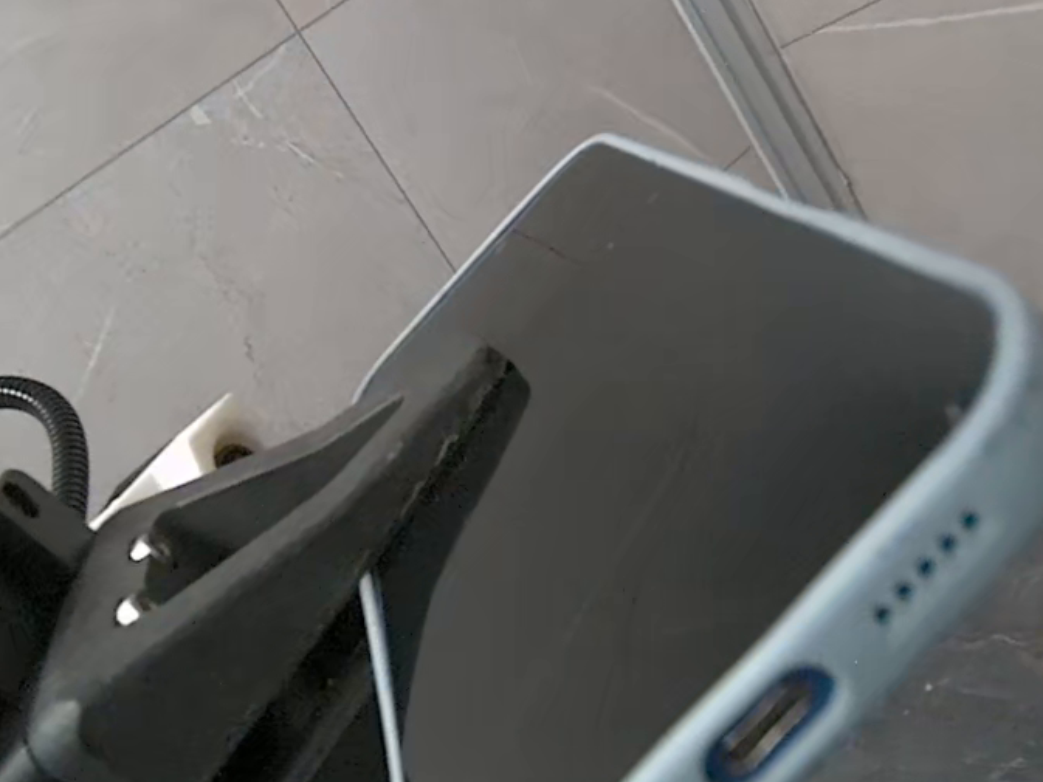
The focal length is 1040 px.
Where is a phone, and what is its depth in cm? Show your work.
Pixel: (786, 423)
Endpoints: (390, 778), (905, 238)
Apparent size = √((905 − 390)² + (778 − 238)²) = 746 px
Physical size ≈ 7.5 cm
Distance from the camera = focal length × physical size ÷ apparent size = 1040 × 7.5 ÷ 746 = 10.5 cm
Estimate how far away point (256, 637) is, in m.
0.140
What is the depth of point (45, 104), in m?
0.623
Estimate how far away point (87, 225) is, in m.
0.629
